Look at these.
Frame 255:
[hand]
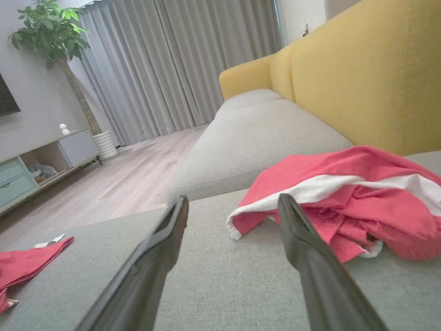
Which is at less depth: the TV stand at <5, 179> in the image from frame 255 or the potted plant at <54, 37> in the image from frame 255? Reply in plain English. That would be the TV stand.
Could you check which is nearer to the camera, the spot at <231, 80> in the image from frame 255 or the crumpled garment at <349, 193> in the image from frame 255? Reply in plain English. Going with the crumpled garment at <349, 193> in the image from frame 255.
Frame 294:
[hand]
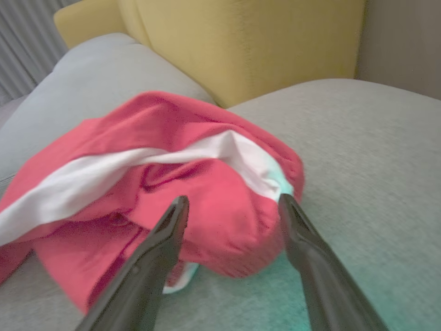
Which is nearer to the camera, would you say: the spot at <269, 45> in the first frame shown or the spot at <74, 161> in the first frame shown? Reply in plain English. Going with the spot at <74, 161> in the first frame shown.
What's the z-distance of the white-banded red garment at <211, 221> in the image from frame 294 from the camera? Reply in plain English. I'd say 11 centimetres.
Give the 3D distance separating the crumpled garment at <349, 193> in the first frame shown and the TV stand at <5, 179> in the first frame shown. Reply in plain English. Roughly 247 centimetres in a straight line.
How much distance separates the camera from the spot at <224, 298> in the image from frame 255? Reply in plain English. Its depth is about 20 centimetres.
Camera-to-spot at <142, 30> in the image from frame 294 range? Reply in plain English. Looks like 135 centimetres.
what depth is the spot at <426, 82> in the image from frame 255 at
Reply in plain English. 43 centimetres, roughly.
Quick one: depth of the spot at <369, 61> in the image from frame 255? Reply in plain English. Estimated at 53 centimetres.
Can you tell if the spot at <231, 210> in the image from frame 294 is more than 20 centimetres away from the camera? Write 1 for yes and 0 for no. 0
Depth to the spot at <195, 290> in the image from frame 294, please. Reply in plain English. Its depth is about 12 centimetres.
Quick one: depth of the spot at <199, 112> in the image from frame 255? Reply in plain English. Estimated at 370 centimetres.
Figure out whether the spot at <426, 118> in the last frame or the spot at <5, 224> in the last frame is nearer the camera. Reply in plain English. Going with the spot at <5, 224> in the last frame.
